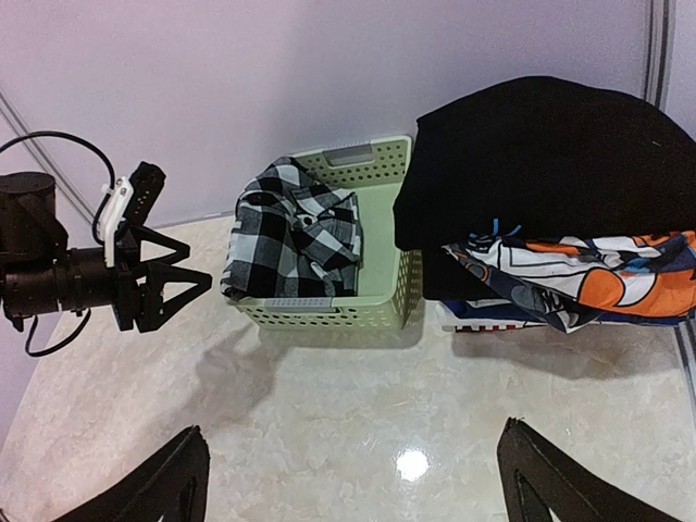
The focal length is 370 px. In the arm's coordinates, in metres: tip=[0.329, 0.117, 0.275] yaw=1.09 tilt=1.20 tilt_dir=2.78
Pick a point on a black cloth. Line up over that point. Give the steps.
Black cloth: pixel (555, 157)
Spot straight below the gripper: (442, 508)
Offset right in the image ≈ 0.152 m
Offset up in the image ≈ 0.215 m
Image right, in the arm's axes = (cos(yaw), sin(yaw)) = (cos(1.09), sin(1.09)) = (0.462, 0.887)
Image up, in the arm's axes = (-sin(yaw), cos(yaw)) = (-0.887, 0.462)
Move = offset right × image right + offset up × image up = 0.152 × (0.462, 0.887) + 0.215 × (-0.887, 0.462) = (-0.120, 0.234) m
Goal = tip + move = (0.329, 0.117) + (-0.120, 0.234) = (0.209, 0.351) m
Distance to move = √((-0.120)² + 0.234²) = 0.263 m
Already lined up (within 0.02 m)? 0.263 ≥ 0.02, so no
